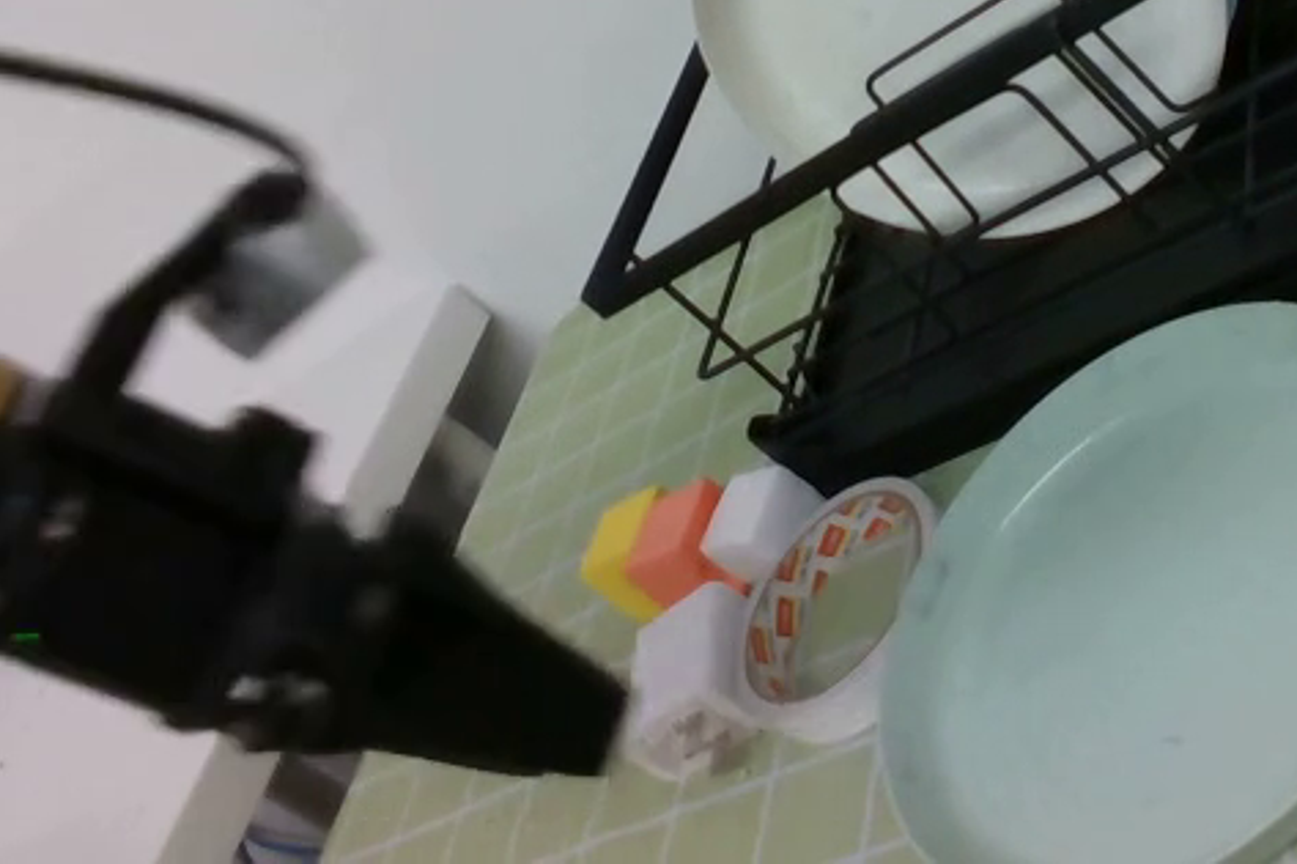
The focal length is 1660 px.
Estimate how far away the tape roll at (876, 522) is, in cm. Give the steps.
Real span ~ 9.0 cm
Opposite edges: (790, 733), (868, 482)
Span in pixels = sqrt((868 - 790)**2 + (733 - 482)**2) = 263 px
Distance from the camera = focal length * real span / span in pixels = 1660 * 9.0 / 263 = 56.8 cm
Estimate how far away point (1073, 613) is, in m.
0.469
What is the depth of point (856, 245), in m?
0.686
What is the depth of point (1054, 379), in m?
0.540
